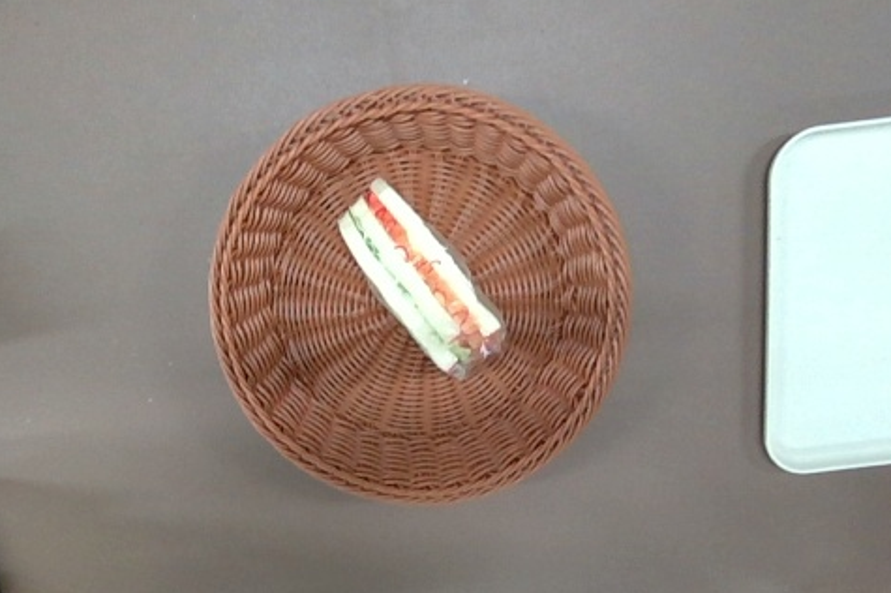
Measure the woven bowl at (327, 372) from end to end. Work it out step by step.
True span ≈ 28.8 cm
Endpoints: (211, 293), (629, 293)
Apparent span = 629 - 211 = 418 px
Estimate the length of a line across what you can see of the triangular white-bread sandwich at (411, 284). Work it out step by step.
True span ≈ 5.2 cm
Endpoints: (386, 305), (451, 253)
Apparent span = √((451 - 386)² + (305 - 253)²) = 83 px
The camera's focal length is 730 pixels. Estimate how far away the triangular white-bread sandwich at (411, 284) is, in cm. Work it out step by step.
Depth = focal length × true span / apparent span = 730 × 5.2 / 83 = 45.7 cm
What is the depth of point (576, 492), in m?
0.602
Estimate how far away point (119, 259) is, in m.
0.552
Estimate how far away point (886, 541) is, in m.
0.611
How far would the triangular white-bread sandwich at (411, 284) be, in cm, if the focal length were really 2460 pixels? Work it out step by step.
Depth = focal length × true span / apparent span = 2460 × 5.2 / 83 = 154.1 cm
